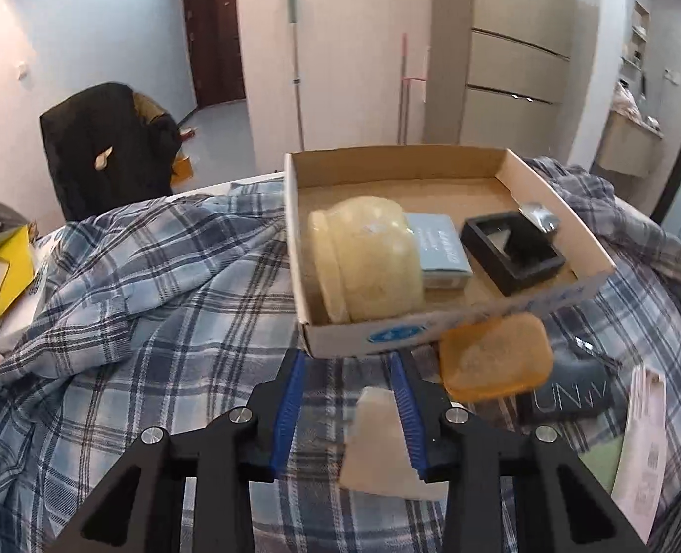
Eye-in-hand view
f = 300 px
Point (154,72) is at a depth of 215 cm.
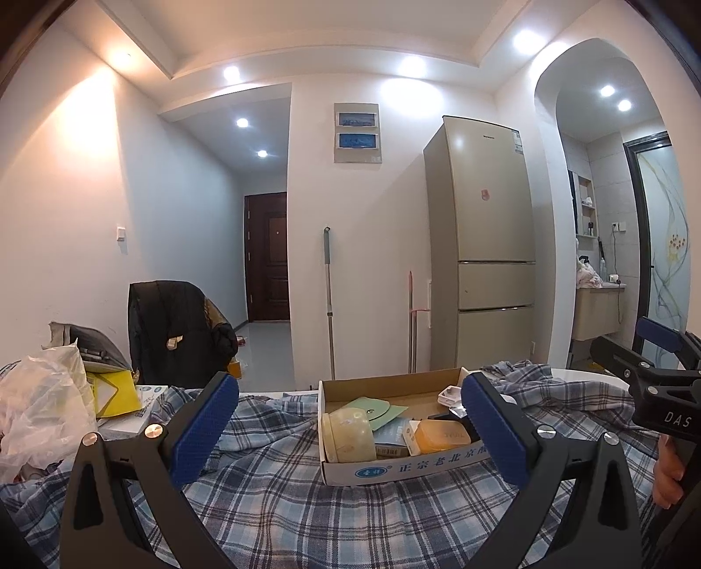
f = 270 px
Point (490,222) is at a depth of 123 cm.
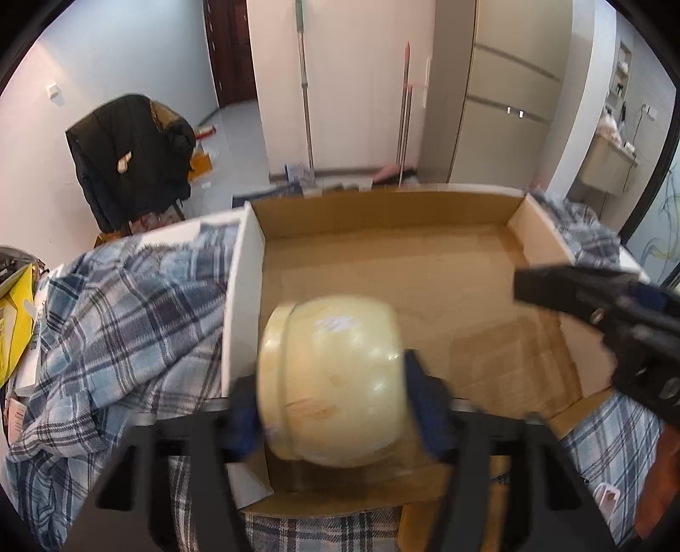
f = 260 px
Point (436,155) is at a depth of 119 cm.
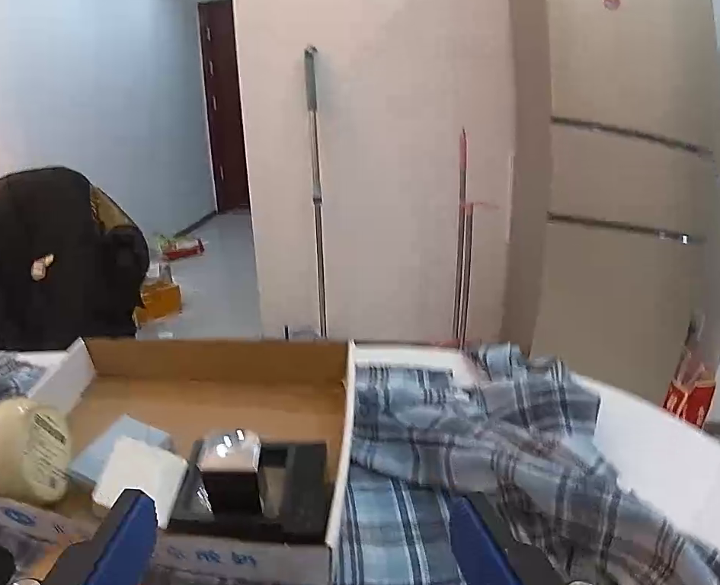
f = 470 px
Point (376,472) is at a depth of 29 cm.
